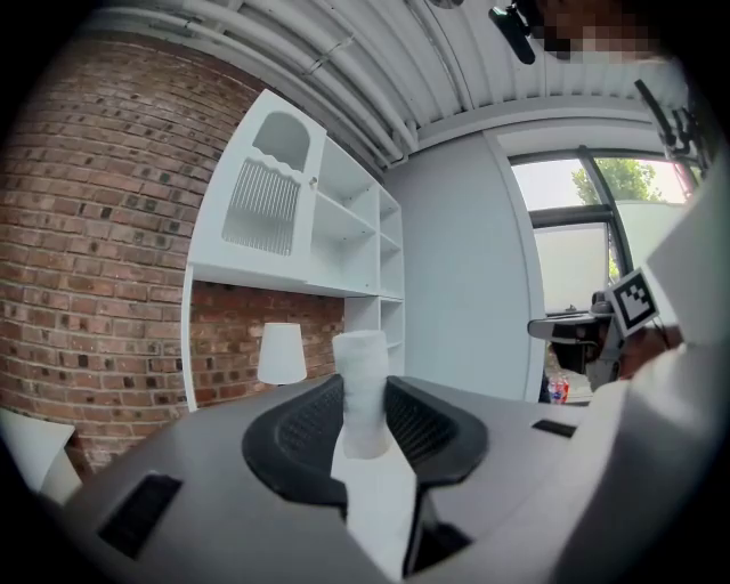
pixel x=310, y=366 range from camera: 0.834m
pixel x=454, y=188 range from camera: 1.222m
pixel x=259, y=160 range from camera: 0.361m
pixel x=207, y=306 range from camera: 0.490m
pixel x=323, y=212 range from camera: 0.670m
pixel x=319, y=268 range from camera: 0.842m
